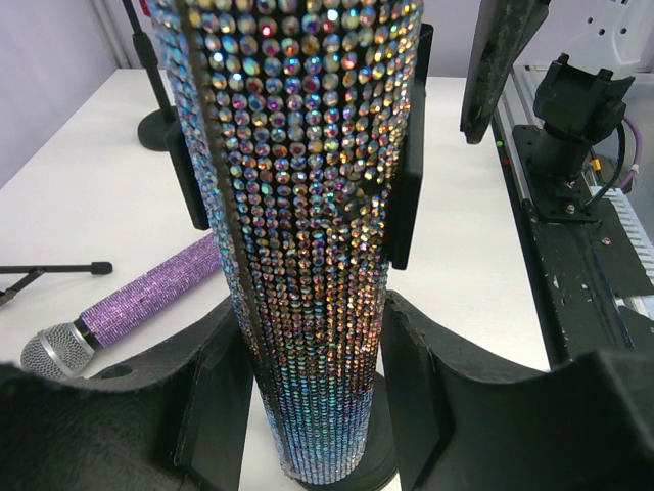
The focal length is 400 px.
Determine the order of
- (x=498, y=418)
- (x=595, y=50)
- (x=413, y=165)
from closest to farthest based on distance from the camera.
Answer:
(x=498, y=418) < (x=413, y=165) < (x=595, y=50)

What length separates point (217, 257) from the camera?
1.428ft

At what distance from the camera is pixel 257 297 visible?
3.51 inches

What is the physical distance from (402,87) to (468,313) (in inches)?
14.91

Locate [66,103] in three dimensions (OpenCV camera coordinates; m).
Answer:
(-0.453, -0.250, 0.689)

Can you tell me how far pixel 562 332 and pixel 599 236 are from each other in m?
0.15

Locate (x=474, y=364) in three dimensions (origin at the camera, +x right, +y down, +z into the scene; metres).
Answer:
(0.028, 0.022, 0.077)

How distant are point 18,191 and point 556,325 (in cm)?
69.7

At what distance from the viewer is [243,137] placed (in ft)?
0.21

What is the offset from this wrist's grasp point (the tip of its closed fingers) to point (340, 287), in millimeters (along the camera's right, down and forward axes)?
(6, -10, -64)

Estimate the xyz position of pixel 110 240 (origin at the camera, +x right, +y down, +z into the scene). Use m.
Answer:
(-0.266, -0.008, 0.488)

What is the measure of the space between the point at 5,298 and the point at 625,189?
0.74 metres

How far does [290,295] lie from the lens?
3.39 inches

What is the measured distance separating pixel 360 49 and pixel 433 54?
0.78 m

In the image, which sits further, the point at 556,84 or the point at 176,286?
the point at 556,84

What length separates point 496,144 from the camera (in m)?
0.59

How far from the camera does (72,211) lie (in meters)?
0.53

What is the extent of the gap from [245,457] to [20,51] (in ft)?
2.21

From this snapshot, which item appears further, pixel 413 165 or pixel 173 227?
pixel 173 227

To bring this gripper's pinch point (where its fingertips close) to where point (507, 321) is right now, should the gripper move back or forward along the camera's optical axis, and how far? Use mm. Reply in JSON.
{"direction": "forward", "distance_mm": 251}

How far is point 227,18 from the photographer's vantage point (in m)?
0.05

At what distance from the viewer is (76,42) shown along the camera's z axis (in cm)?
70.0

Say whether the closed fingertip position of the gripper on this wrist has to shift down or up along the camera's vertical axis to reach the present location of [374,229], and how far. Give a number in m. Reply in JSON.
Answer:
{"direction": "up", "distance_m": 0.022}

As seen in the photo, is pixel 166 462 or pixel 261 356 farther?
pixel 261 356

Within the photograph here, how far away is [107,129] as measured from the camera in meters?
0.65

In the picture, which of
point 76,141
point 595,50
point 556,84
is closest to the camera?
point 595,50

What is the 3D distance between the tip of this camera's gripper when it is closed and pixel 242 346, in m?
0.04
